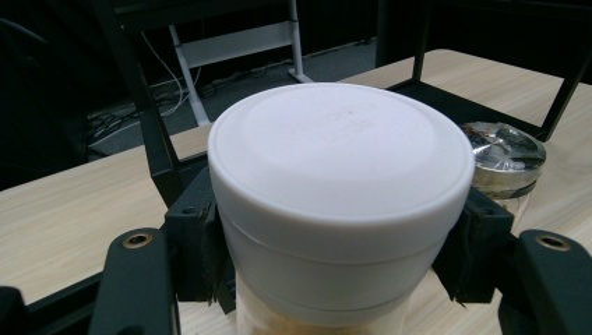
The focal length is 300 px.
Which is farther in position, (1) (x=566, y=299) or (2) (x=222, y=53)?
(2) (x=222, y=53)

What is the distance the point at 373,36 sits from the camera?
2.582m

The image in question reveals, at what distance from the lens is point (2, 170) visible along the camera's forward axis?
124.9 cm

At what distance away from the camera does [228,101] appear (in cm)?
195.8

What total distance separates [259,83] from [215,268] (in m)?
2.169

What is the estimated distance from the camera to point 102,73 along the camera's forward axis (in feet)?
6.121

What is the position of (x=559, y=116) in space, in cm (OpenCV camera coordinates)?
(29.0, -5.6, 33.1)

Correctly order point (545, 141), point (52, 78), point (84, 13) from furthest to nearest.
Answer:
point (84, 13), point (52, 78), point (545, 141)

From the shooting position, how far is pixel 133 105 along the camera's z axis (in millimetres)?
2049

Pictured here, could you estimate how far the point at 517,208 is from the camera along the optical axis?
0.607 feet

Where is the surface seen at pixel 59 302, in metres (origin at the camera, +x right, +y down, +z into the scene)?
(-0.048, 0.027, 0.060)

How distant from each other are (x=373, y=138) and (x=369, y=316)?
0.130ft

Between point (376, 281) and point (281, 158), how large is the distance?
3.0 centimetres

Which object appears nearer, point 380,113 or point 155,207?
point 380,113

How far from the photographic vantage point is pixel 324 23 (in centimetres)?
229.2

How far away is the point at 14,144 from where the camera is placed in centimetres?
123.3

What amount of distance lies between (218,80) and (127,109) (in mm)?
644

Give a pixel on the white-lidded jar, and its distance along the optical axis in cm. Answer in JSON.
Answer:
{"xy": [335, 182], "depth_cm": 5.6}
